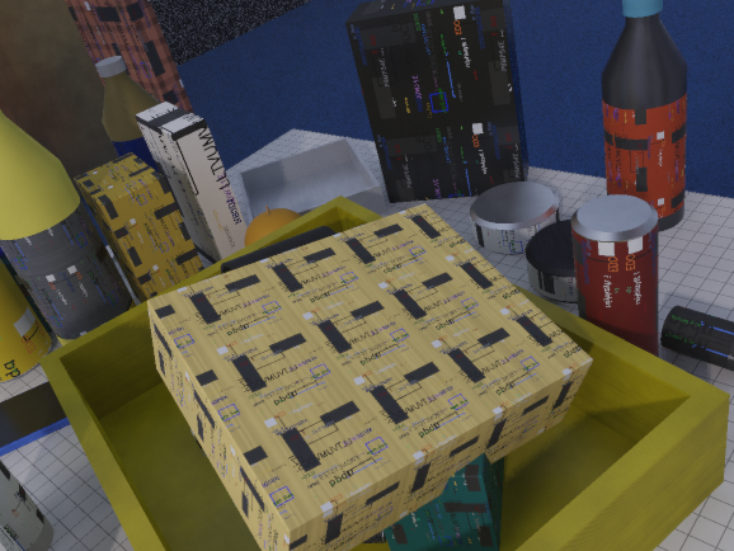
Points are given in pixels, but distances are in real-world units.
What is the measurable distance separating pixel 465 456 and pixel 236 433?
123 mm

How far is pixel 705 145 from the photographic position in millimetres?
2053

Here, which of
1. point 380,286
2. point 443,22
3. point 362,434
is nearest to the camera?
point 362,434

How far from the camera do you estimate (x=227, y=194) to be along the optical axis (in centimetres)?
72.1

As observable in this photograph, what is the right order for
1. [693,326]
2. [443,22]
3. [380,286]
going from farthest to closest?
[443,22] > [693,326] > [380,286]

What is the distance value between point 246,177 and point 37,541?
504 millimetres

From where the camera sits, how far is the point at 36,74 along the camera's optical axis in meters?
2.587

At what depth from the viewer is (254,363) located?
37.5 cm

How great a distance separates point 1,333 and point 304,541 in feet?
1.528

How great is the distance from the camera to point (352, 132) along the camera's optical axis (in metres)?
2.722

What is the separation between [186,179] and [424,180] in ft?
0.829

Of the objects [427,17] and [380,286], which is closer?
[380,286]

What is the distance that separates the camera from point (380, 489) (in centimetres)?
34.1

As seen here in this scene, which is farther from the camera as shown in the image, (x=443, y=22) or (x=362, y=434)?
(x=443, y=22)

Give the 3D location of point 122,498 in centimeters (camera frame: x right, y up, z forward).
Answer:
(-14.7, -13.4, 43.3)

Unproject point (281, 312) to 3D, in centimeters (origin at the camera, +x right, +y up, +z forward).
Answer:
(-4.8, -2.1, 40.3)

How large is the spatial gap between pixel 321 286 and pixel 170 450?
0.230 metres

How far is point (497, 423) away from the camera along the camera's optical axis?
37.8 centimetres

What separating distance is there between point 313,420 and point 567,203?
1.504 feet

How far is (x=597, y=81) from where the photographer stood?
8.476ft

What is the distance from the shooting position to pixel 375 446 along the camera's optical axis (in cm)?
34.7

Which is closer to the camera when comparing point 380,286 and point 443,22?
point 380,286

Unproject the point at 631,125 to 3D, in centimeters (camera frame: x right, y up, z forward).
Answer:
(22.2, 12.6, 59.6)
